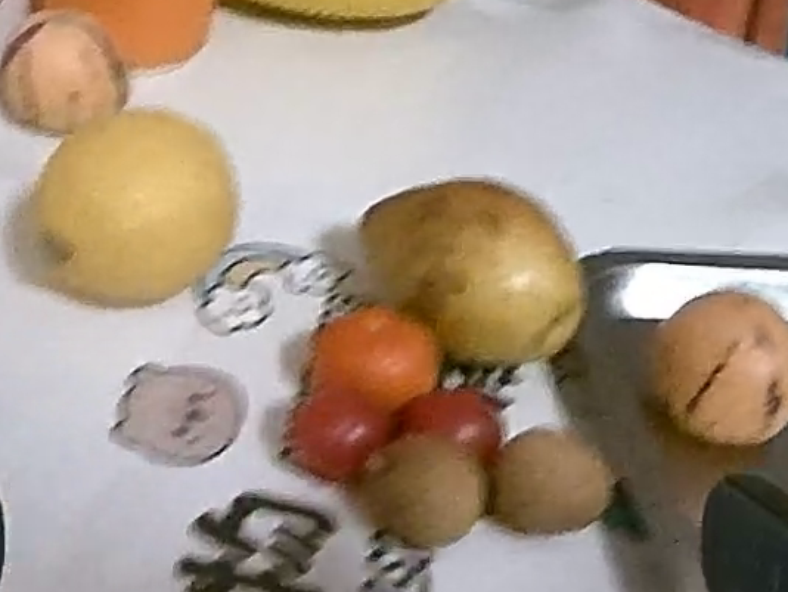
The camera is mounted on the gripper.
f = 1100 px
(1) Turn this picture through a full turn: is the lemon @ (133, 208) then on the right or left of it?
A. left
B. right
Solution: A
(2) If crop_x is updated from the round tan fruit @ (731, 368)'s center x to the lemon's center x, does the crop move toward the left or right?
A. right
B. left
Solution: B
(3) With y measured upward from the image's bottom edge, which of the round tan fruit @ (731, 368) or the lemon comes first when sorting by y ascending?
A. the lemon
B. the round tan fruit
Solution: B
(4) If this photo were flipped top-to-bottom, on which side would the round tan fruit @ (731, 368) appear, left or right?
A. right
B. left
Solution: A
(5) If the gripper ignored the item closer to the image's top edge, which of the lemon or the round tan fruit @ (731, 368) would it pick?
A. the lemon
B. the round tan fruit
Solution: B
